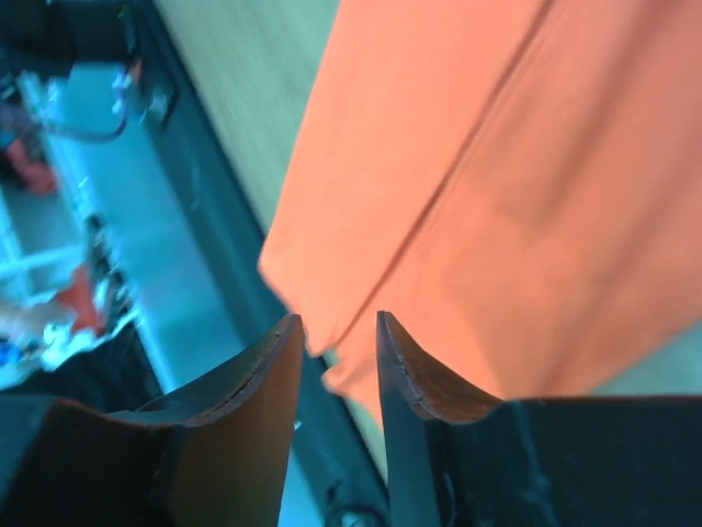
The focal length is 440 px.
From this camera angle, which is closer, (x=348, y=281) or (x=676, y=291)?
(x=676, y=291)

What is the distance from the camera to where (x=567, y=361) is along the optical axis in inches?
7.43

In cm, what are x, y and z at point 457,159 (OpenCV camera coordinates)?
(4.8, -4.9, 19.9)

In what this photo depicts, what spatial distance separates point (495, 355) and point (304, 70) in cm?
19.6

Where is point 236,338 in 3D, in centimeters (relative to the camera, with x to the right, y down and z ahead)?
(-12.7, 7.8, 47.2)

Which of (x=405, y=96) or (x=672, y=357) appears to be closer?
(x=672, y=357)

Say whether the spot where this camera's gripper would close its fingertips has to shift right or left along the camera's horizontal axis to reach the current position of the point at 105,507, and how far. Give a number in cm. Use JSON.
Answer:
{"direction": "left", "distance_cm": 1.7}

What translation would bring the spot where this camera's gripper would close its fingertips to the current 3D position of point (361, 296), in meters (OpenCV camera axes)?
(0.011, 0.001, 0.137)

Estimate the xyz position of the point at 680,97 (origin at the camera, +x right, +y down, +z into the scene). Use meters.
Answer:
(0.101, -0.052, 0.133)

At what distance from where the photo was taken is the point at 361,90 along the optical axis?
231 mm

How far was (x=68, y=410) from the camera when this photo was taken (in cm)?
3.4

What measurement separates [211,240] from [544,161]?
0.352 metres

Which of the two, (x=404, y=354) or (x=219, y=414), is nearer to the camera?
(x=219, y=414)

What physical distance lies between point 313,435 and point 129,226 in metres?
0.463

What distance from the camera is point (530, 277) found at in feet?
0.623

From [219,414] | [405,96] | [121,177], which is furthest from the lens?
[121,177]

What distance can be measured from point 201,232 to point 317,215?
21.1 cm

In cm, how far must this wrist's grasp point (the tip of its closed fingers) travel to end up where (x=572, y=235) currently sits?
10.0

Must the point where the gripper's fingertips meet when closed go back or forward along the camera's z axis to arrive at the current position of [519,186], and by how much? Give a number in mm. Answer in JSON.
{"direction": "forward", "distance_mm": 32}

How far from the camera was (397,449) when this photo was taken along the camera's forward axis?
73mm

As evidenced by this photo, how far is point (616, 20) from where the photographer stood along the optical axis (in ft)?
0.455

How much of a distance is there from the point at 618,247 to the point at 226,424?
6.09 inches

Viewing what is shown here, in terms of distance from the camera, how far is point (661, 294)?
6.02 inches

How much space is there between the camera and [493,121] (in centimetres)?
18.1

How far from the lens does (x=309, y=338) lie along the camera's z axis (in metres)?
0.353

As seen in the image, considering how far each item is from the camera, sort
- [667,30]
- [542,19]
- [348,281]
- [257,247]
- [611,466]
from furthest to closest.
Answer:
[257,247], [348,281], [542,19], [667,30], [611,466]
